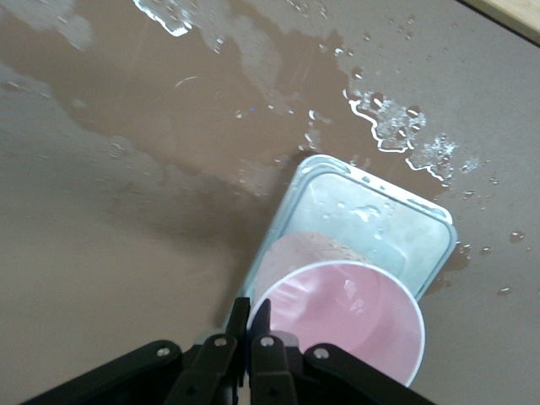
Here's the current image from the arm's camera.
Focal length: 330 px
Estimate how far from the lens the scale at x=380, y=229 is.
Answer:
26.1 cm.
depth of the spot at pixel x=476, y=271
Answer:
32.1 cm.
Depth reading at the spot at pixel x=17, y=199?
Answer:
28.2 cm.
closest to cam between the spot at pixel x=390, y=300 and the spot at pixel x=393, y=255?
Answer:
The spot at pixel x=390, y=300.
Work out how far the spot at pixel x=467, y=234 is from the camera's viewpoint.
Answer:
30.8 cm.
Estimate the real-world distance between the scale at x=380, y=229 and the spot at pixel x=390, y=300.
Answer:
10.6 cm.
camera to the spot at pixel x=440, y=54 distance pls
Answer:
25.9 cm.
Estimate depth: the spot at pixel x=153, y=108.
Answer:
26.4 cm.
